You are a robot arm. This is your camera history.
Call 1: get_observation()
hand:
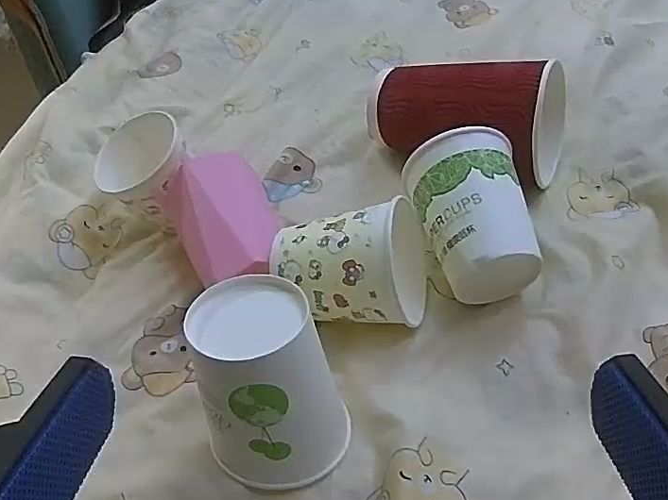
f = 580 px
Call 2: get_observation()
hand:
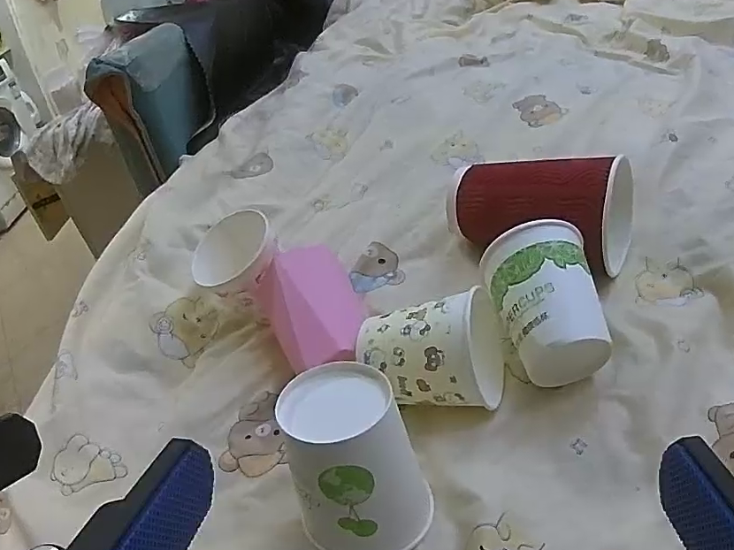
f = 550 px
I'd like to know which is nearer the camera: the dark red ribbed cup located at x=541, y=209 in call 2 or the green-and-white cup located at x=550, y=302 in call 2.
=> That would be the green-and-white cup.
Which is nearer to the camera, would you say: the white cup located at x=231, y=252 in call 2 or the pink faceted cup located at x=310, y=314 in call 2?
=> The pink faceted cup sits closer.
